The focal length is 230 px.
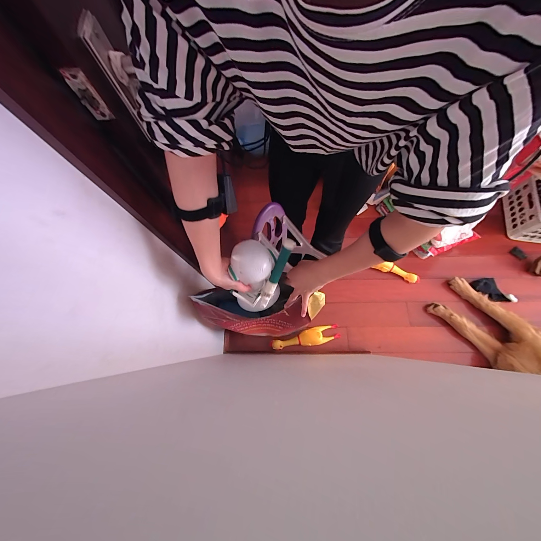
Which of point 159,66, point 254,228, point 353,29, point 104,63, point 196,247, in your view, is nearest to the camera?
point 353,29

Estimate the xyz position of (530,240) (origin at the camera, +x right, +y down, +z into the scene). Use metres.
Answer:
(1.355, -0.158, 1.214)

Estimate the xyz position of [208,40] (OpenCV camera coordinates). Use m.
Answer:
(-0.059, -0.218, 0.221)

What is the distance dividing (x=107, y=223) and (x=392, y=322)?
1.241 m

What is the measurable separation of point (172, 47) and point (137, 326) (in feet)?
1.340

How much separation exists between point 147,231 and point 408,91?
453 mm

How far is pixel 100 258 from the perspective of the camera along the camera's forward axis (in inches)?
13.47

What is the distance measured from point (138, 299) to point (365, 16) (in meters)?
0.473

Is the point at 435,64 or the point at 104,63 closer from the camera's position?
the point at 435,64

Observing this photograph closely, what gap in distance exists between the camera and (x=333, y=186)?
1.828 feet

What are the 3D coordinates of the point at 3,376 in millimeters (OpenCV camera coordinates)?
(-255, 102, 223)

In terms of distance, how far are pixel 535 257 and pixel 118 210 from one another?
6.020ft

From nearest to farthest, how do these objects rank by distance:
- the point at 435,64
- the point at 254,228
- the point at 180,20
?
the point at 435,64
the point at 180,20
the point at 254,228

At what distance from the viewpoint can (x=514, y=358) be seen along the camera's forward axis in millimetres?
1022

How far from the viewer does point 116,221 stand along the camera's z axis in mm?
374

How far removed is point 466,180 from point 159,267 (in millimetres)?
526

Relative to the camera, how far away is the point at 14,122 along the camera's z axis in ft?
0.788

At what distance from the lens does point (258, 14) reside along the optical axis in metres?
0.189

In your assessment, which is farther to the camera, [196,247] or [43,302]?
[196,247]

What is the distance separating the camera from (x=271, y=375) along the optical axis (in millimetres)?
735

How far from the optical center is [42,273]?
0.860ft

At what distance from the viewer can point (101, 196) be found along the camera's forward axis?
0.342 meters

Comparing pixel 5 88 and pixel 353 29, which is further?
pixel 5 88
